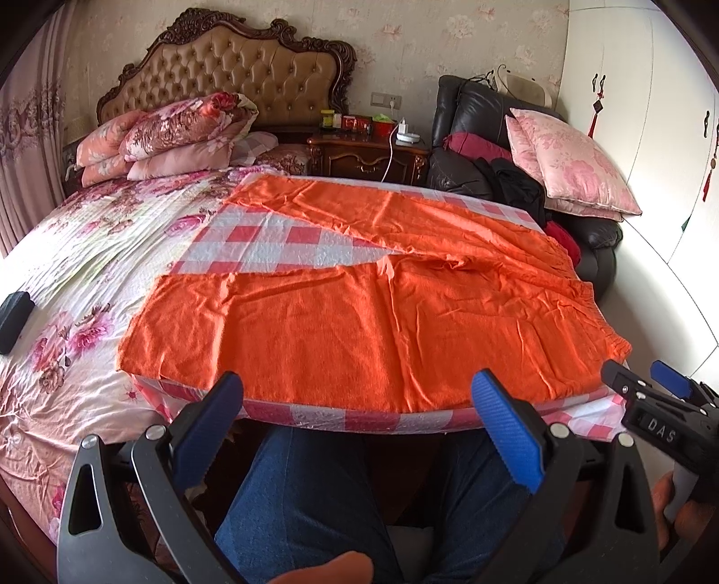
Which is nearer in depth, point (x=471, y=522) or point (x=433, y=132)?
Point (x=471, y=522)
What's the camera's distance to point (x=288, y=138) in cm? No need to be exact.
141 cm
In this picture, how far from the camera is point (x=592, y=240) in cm? No need to be exact.
83 cm
Does point (x=276, y=410) appear closer to the camera than point (x=412, y=104) in this picture? Yes or no?
Yes
If you measured straight from point (x=412, y=104) to point (x=288, y=138) with a ruler, what would you get in cm? No need to be exact.
76 cm
please estimate depth for point (x=489, y=254)
I need it in cm. No need to be exact.
43 cm
what is distance between point (x=592, y=240) and point (x=471, y=522)
I need it in cm. No need to be exact.
115 cm
